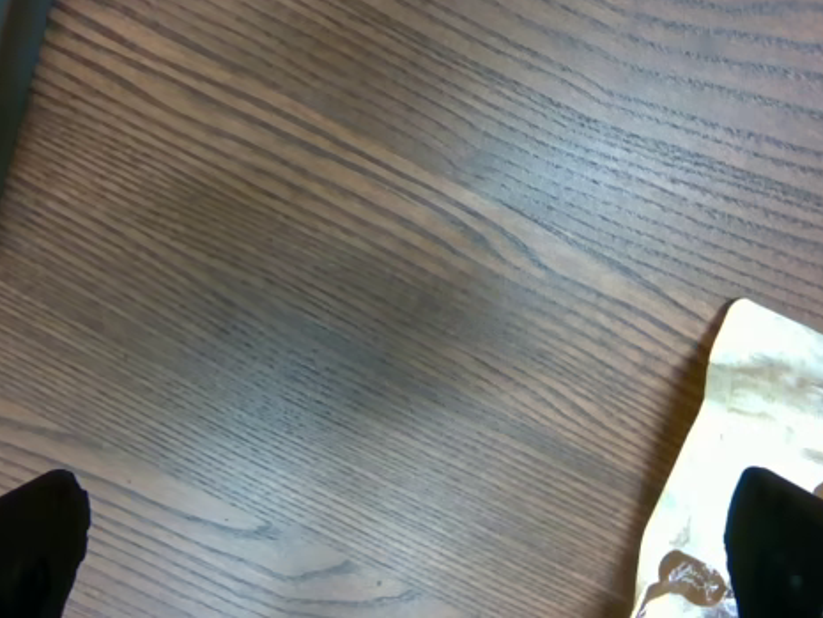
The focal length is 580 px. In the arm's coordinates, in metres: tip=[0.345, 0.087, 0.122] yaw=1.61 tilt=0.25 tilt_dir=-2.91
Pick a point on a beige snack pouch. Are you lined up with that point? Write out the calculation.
Beige snack pouch: at (820, 413)
Where the gripper would land: (403, 318)
Error right in the image ~ 0.164 m
Error up in the image ~ -0.034 m
Image right, in the arm's axes = (cos(yaw), sin(yaw)) = (cos(1.61), sin(1.61)) = (-0.039, 0.999)
Image up, in the arm's axes = (-sin(yaw), cos(yaw)) = (-0.999, -0.039)
Move = error right * image right + error up * image up = 0.164 * (-0.039, 0.999) + (-0.034) * (-0.999, -0.039) = (0.028, 0.165) m
Goal = tip + move = (0.345, 0.087) + (0.028, 0.165) = (0.373, 0.252) m
Distance to move = sqrt(0.028**2 + 0.165**2) = 0.167 m
Lined up (within 0.02 m)? 0.167 >= 0.02, so no
